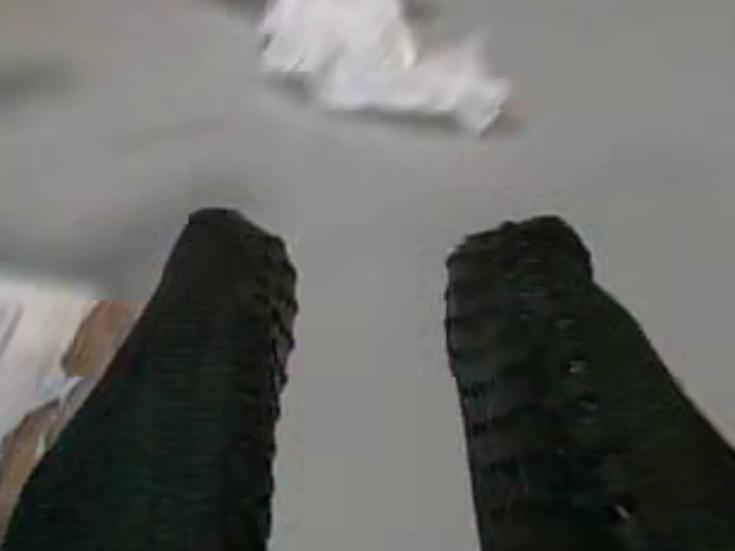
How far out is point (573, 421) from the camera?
0.070 meters

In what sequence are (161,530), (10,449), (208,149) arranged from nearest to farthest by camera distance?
(161,530) < (10,449) < (208,149)

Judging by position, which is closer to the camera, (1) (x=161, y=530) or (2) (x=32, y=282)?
(1) (x=161, y=530)

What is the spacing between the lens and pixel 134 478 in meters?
0.063

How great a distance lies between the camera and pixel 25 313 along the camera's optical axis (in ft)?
0.563

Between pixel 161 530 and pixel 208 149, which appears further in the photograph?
pixel 208 149

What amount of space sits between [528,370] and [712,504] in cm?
1.7

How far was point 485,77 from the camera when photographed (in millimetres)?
248

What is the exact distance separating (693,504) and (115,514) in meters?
0.037

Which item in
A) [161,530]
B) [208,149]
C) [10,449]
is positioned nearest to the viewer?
[161,530]

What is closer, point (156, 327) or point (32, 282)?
point (156, 327)

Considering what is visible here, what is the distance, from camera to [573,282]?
0.275ft

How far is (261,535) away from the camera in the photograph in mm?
68

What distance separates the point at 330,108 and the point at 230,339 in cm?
16.2

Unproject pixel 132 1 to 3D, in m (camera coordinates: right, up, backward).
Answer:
(-0.062, 0.073, -0.246)

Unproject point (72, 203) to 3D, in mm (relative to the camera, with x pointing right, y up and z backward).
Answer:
(-60, 15, -193)

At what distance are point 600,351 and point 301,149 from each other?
0.151 m

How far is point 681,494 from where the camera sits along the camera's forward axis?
6.5cm

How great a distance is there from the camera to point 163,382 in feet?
0.227

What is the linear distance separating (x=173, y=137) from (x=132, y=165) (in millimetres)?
13

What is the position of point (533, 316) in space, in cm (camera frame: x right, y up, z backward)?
(1.3, -0.3, -8.1)

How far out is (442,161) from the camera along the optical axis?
225 millimetres
